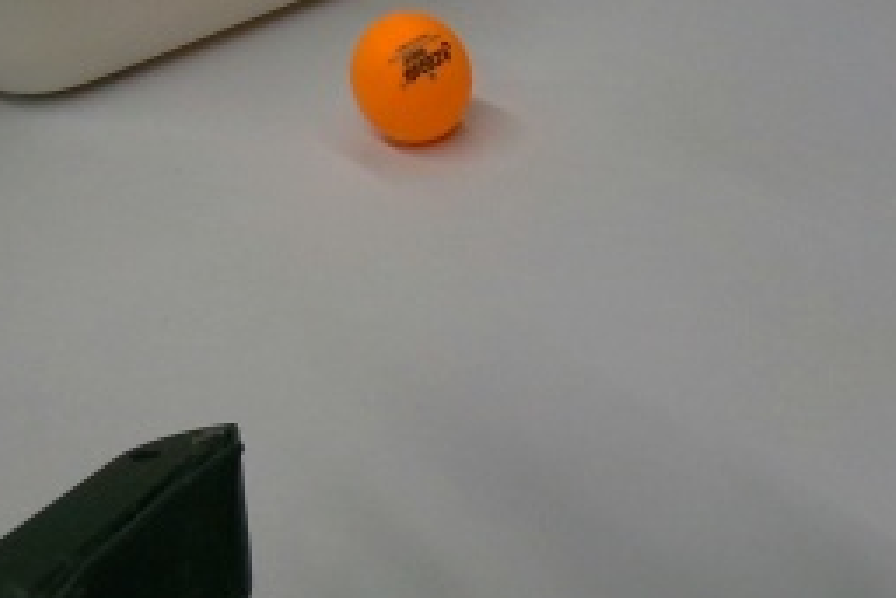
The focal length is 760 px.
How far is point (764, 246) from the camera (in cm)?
21.9
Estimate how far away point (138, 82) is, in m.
0.29
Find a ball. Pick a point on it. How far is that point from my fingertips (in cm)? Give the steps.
Where the fingertips would meet: pixel (601, 450), depth ≈ 11.2 cm
Ball: pixel (411, 75), depth ≈ 23.4 cm
Forward = object depth − fingertip depth = 23.4 − 11.2 = 12.2 cm
Right of the fingertips ≈ -4.9 cm
Down from the fingertips ≈ -10.7 cm
Straight-line distance = √(forward² + right² + down²) = √(12.2² + (-4.9)² + (-10.7)²) = 17.0 cm
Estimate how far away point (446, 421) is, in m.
0.18
